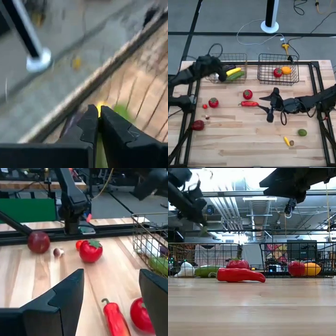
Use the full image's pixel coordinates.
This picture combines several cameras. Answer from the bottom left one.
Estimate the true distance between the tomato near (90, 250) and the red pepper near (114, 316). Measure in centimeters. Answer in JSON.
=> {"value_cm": 20.2}
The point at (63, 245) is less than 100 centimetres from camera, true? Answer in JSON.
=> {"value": true}
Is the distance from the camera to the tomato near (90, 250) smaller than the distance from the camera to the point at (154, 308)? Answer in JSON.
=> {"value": false}
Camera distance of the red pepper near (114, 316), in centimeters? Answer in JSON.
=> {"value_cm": 28.3}
